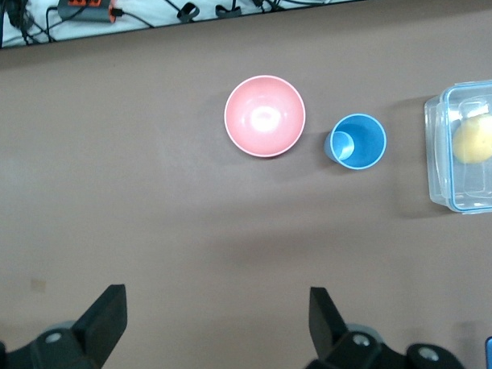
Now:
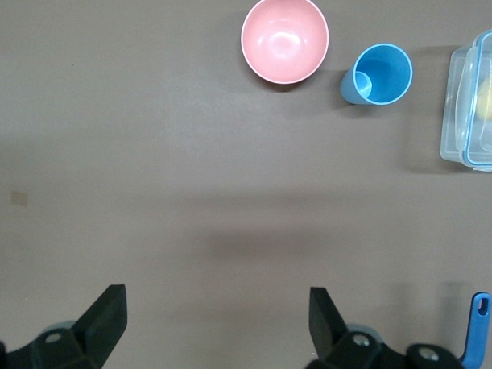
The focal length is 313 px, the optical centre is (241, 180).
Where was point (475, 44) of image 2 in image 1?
[442, 99]
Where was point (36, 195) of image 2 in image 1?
[54, 280]
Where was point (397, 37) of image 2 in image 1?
[370, 95]
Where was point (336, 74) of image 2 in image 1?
[318, 136]
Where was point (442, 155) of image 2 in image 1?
[432, 199]
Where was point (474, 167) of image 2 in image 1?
[463, 212]
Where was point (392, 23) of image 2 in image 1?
[364, 84]
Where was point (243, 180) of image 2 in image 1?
[244, 245]
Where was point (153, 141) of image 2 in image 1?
[156, 218]
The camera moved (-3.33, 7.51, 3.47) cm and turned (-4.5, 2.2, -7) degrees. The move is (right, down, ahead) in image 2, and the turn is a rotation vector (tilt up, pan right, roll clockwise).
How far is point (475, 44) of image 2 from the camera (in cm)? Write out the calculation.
Same point in image 1: (442, 99)
Lens distortion: small
With the camera's turn undone = (442, 99) rotated by (4.5, -2.2, 7) degrees = (439, 99)
Shift in y = 99 - 44 = 55 px
Pixels from centre = 99 - 180 = -81 px
Depth = (focal length * move down - pixels from centre * move ahead) / shift = (313 * 7.51 - (-81) * 3.47) / 55 = (2350.63 - (-281.07)) / 55 = 2631.7 / 55 = 47.8 cm
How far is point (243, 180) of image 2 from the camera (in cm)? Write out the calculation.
Same point in image 1: (244, 245)
Lens distortion: small
With the camera's turn undone = (244, 245) rotated by (4.5, -2.2, 7) degrees = (226, 219)
Shift in y = 219 - 180 = 39 px
Pixels from centre = 219 - 180 = 39 px
Depth = (focal length * move down - pixels from centre * move ahead) / shift = (313 * 7.51 - 39 * 3.47) / 39 = (2350.63 - 135.33) / 39 = 2215.3 / 39 = 56.8 cm
